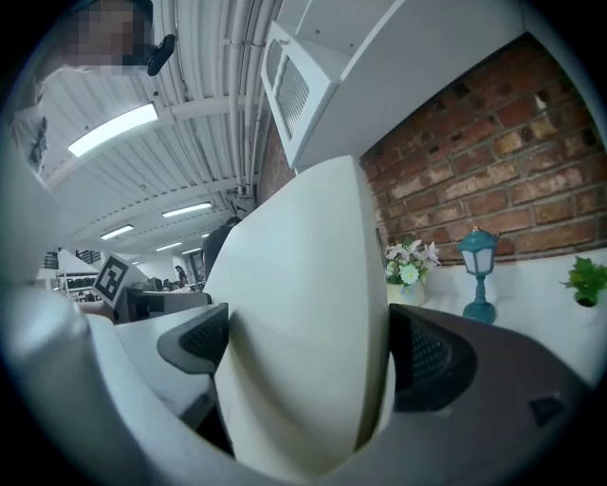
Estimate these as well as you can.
> Depth estimate for pixel (203, 129), please. Report lengths in cm. Reply in plain English.
Close to 153.5cm.
> Please estimate how far pixel (379, 177) lies from pixel (344, 107). Report lengths in cm. Reply in plain English.
Estimated: 33.4cm.
> What depth does the camera see pixel (416, 195) at, in cm? Reply in plain English.
The camera is 39.3cm from pixel (416, 195).
